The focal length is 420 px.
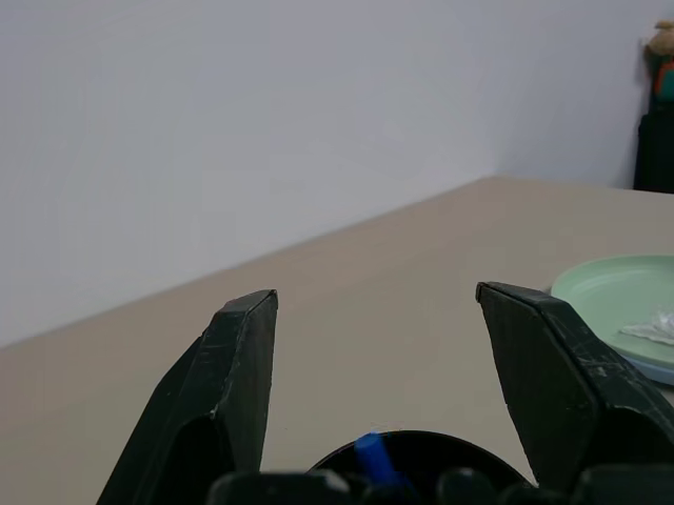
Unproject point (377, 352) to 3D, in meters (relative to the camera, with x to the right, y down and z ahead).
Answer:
(0.037, 0.093, 0.389)

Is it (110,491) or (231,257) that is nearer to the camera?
(110,491)

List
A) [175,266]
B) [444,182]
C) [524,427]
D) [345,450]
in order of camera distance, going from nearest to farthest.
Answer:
[524,427]
[345,450]
[175,266]
[444,182]

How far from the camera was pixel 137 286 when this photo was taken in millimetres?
584

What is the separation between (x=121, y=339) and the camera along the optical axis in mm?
480

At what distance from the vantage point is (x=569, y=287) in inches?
17.01

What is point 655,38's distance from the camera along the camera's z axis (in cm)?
109.5

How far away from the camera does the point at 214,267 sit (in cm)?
64.2

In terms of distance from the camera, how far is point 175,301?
55.6 centimetres

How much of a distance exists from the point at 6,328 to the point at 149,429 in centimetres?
59.5

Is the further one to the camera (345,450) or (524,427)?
(345,450)

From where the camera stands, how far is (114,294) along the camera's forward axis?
0.57 meters

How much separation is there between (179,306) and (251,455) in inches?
19.93

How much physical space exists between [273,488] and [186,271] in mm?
609

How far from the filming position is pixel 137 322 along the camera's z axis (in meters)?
0.51

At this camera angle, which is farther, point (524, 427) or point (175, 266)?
point (175, 266)

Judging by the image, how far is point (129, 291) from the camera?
1.901 feet

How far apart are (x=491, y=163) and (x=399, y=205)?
0.905 ft

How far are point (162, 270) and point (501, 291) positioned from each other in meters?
0.58

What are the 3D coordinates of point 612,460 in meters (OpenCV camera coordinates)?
(0.041, 0.031, 0.061)

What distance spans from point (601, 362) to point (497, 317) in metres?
0.03

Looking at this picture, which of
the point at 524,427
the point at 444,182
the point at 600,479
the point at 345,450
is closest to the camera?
the point at 600,479

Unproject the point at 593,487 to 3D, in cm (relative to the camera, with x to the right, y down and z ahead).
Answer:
(3.2, 3.0, 5.2)
